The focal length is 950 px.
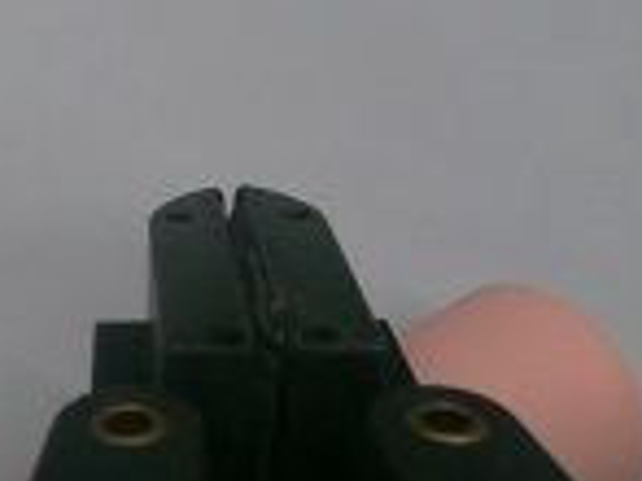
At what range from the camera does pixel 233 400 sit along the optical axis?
7.7cm

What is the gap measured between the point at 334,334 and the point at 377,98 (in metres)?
0.094

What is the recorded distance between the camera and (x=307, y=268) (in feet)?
0.294

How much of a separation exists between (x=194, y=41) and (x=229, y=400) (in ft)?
0.324

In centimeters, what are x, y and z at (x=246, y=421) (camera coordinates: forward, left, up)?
(7.8, 0.6, -1.5)

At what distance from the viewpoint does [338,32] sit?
0.175 m

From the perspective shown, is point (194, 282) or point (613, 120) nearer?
point (194, 282)

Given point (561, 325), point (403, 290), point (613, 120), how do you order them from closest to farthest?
point (561, 325), point (403, 290), point (613, 120)

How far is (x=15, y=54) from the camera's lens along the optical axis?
0.487 feet

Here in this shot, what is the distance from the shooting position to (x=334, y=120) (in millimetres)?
162

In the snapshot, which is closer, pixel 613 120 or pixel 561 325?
pixel 561 325

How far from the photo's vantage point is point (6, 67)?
14.6cm

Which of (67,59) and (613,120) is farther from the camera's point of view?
(613,120)

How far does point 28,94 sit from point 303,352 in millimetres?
87

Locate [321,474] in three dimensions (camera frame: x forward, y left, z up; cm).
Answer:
(8.0, 0.0, -1.9)

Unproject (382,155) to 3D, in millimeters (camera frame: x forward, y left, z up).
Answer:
(161, -9, 14)

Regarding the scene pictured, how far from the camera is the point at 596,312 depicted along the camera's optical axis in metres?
0.157

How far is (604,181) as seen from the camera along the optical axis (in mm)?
174

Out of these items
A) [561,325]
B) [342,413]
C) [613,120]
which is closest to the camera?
[342,413]

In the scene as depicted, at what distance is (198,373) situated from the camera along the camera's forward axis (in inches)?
3.01

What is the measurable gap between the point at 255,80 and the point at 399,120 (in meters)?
0.026

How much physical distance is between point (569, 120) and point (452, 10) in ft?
0.100

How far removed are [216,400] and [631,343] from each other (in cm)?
9.6
